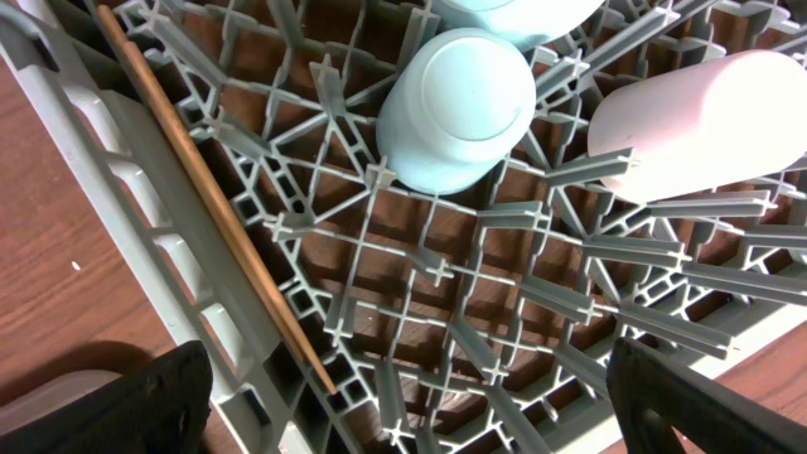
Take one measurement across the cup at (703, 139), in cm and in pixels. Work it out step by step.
Physical size: about 6.3 cm
Endpoints: (685, 68), (716, 186)
Size in pixels = sqrt((716 - 685)^2 + (186 - 68)^2) = 122 px
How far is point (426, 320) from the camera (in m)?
0.267
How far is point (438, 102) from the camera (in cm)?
16.9
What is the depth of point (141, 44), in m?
0.248
